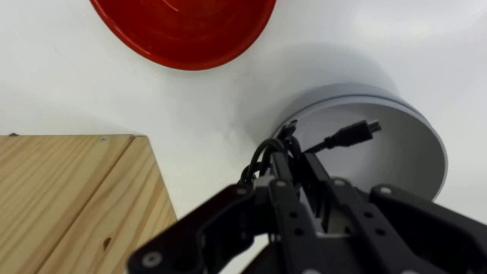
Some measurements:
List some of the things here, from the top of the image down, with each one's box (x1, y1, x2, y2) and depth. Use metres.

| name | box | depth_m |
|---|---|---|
| red bowl | [91, 0, 276, 70] | 0.281 |
| white bowl | [274, 83, 447, 200] | 0.311 |

